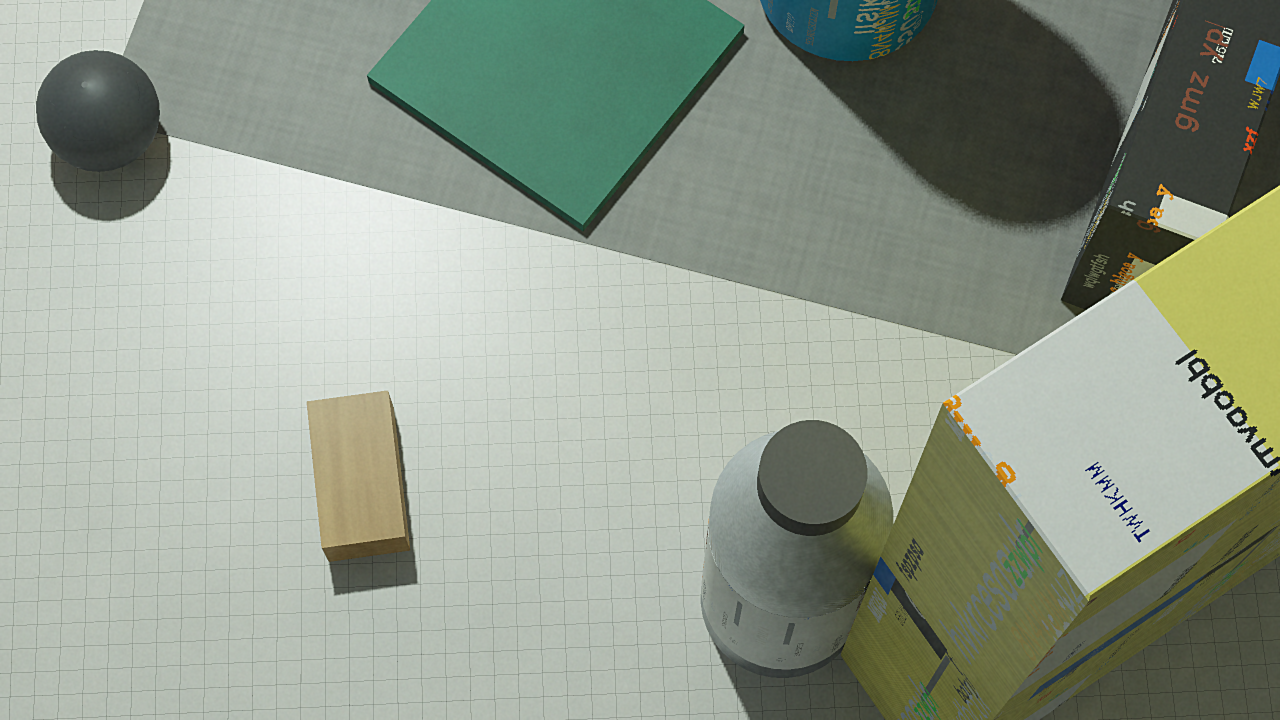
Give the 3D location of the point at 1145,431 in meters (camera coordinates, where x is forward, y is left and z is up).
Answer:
(0.518, -0.112, -0.016)

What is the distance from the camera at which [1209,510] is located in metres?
0.51

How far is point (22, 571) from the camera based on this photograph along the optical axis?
31.19 inches

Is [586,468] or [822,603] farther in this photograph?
[586,468]

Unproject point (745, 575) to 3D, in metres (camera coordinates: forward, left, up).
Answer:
(0.678, -0.031, -0.063)

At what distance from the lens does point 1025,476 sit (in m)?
0.51

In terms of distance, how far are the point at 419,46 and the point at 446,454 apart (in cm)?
15.4

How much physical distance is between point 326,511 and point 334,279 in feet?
0.30

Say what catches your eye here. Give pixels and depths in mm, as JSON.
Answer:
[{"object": "bottle", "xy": [792, 548], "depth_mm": 660}, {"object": "block", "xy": [357, 476], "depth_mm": 783}]

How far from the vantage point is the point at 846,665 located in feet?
2.57

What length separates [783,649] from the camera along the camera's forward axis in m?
0.74

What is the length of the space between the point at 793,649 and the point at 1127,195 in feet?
0.59

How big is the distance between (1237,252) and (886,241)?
11.97 inches

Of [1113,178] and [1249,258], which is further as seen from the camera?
[1113,178]

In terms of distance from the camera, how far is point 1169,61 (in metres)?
0.76

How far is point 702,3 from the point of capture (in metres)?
0.85

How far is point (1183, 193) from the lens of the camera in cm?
74.3
